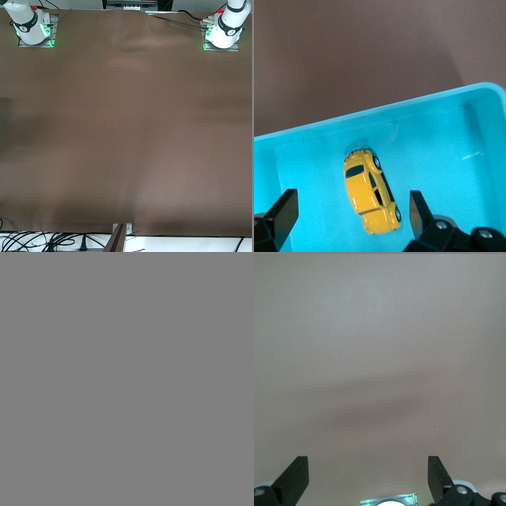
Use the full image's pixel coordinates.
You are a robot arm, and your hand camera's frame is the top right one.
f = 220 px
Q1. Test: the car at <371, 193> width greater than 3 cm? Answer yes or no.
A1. yes

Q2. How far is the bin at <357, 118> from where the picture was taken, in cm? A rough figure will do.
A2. 23 cm, roughly.

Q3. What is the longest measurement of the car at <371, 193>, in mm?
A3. It comes to about 109 mm.

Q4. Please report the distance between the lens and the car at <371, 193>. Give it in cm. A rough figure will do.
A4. Estimated at 26 cm.

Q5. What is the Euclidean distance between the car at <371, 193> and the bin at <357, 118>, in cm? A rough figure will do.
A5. 9 cm

